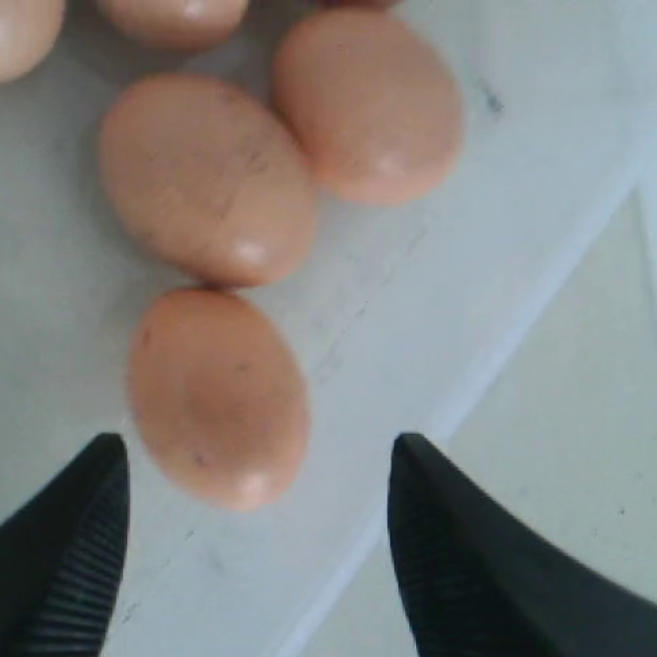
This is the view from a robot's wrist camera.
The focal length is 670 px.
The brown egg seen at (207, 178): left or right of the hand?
Left.
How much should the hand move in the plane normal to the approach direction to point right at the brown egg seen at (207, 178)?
1.3 cm to the left, 4.5 cm up.
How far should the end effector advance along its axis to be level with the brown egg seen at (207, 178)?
5.1 cm.
